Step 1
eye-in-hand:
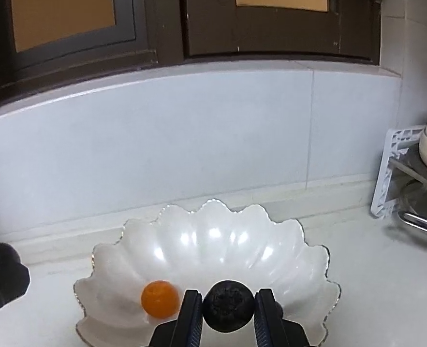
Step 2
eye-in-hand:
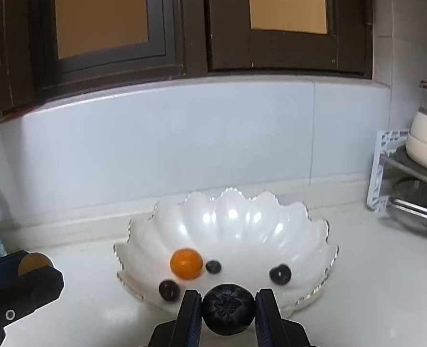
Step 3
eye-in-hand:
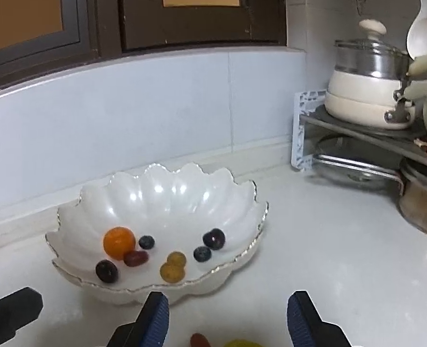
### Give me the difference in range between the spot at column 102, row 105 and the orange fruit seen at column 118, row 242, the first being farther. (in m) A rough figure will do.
0.09

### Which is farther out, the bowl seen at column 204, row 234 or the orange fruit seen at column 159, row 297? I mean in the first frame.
bowl

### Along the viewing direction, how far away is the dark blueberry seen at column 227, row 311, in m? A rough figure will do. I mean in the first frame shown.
0.11

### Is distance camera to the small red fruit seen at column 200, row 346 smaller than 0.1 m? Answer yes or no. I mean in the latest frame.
no

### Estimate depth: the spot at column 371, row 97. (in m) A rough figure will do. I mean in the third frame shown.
0.42

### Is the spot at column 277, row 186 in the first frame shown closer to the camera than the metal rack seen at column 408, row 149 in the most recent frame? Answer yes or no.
no

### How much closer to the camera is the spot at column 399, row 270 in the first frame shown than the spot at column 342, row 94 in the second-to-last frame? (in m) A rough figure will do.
0.15

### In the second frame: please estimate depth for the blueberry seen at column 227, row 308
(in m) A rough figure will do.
0.11

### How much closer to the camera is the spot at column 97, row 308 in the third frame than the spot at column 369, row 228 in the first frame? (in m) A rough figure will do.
0.15

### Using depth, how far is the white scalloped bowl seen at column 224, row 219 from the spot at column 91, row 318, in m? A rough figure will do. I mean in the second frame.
0.26

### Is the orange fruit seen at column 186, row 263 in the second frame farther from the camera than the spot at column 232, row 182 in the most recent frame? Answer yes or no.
no

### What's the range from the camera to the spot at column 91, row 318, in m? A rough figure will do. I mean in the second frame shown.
0.33

